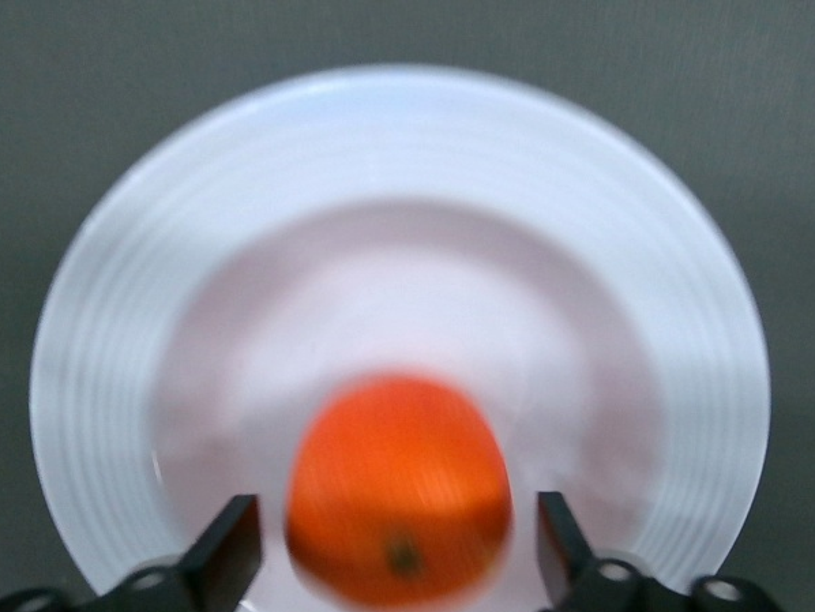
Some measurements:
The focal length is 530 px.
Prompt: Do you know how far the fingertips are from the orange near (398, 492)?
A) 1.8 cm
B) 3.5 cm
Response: B) 3.5 cm

